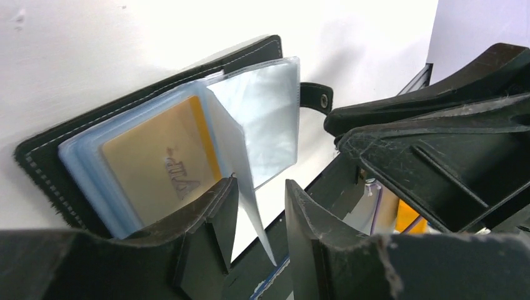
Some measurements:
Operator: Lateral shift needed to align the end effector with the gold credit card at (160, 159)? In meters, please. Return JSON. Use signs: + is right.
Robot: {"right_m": -0.049}
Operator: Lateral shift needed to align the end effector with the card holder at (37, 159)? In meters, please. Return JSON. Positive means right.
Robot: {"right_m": -0.081}
